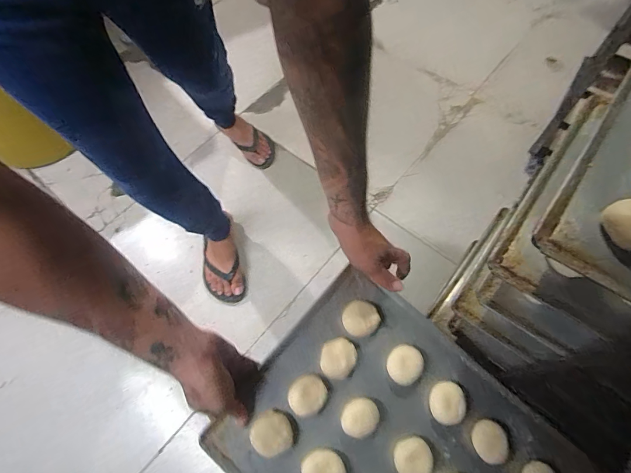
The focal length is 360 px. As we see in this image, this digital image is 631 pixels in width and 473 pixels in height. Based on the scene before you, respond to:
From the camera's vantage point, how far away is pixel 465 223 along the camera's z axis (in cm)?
108.3

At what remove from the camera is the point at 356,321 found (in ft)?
1.653

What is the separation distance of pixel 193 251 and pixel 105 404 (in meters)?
0.441

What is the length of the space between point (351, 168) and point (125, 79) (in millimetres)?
400

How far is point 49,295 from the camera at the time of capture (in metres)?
0.312

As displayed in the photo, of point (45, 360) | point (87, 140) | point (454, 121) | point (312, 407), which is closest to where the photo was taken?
point (312, 407)

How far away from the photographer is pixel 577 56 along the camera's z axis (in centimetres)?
123.2

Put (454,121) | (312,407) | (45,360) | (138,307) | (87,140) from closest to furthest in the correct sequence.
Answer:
(138,307) → (312,407) → (87,140) → (45,360) → (454,121)

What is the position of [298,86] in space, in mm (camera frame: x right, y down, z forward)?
(-17, -150, 355)

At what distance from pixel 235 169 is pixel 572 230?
38.08 inches

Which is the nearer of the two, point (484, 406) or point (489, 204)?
point (484, 406)

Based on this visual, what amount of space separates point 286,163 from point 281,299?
1.598ft

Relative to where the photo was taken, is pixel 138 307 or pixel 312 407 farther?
pixel 312 407

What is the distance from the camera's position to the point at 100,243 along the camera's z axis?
35.4cm

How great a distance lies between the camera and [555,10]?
144.1 cm

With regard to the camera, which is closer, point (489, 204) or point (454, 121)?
point (489, 204)

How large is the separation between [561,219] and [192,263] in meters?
0.933

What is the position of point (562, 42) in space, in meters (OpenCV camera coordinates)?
(0.906, -0.711, 1.304)

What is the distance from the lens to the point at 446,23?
159.1 cm

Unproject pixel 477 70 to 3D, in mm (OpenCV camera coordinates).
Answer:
(672, -687, 1474)

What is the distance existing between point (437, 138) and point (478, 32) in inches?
27.22

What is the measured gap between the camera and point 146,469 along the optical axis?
793 mm

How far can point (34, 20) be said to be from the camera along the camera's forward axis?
17.50 inches
